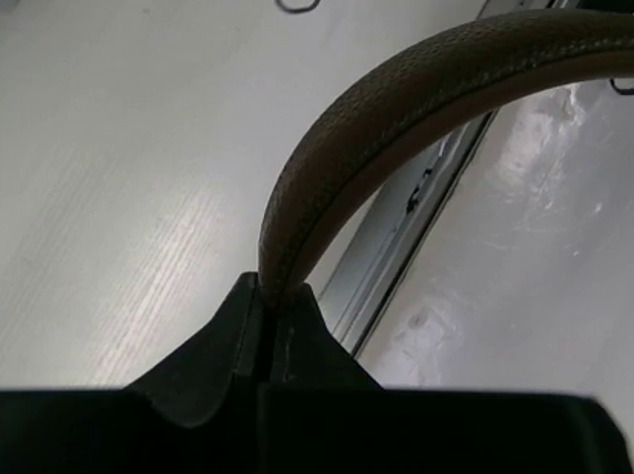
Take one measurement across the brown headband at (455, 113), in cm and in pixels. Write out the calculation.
True span ≈ 7.7 cm
Edge pixels: (264, 221), (629, 16)
Span in the image = √((629 − 264)² + (221 − 16)²) = 419 px
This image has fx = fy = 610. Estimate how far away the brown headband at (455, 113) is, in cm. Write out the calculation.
Distance from the camera = focal length × true span / span in the image = 610 × 7.7 / 419 = 11.2 cm
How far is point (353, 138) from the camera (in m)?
0.109
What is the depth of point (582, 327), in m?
0.417
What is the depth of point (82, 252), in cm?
40.4
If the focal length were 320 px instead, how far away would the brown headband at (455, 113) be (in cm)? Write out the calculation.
Distance from the camera = focal length × true span / span in the image = 320 × 7.7 / 419 = 5.9 cm
